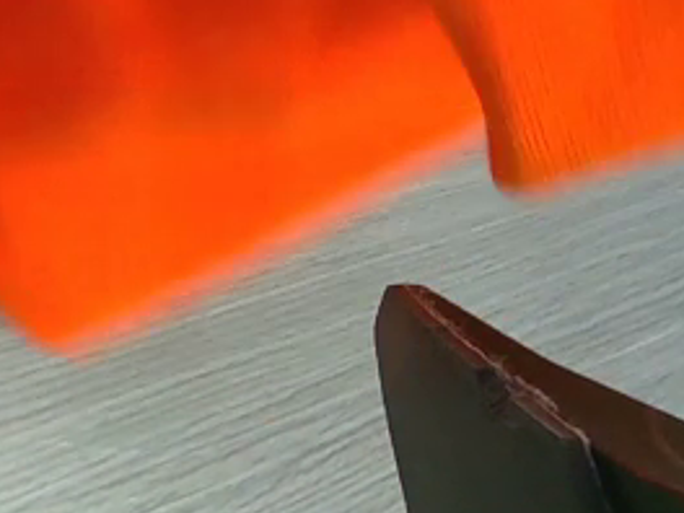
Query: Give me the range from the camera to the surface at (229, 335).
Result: 0.309 m
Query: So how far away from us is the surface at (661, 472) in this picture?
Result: 0.086 m
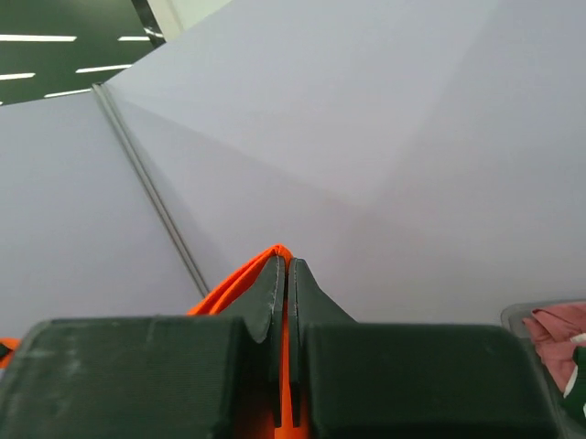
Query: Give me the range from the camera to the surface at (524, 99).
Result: 0.630 m
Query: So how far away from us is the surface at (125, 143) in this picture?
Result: 1.052 m
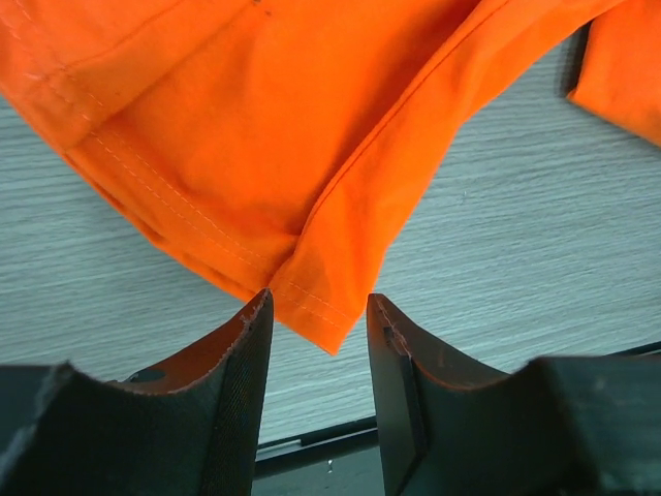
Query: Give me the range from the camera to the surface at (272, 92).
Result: 0.158 m
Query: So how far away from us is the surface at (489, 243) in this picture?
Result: 0.214 m
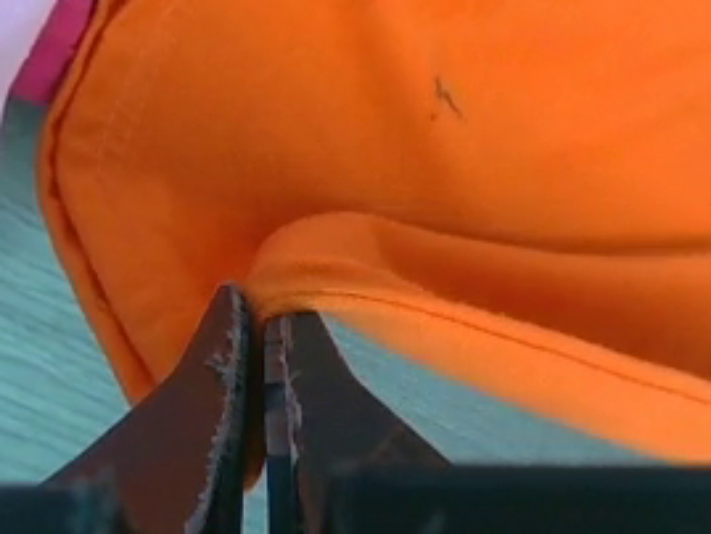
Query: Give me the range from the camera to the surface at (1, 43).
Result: 0.159 m
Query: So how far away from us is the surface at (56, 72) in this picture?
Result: 0.204 m
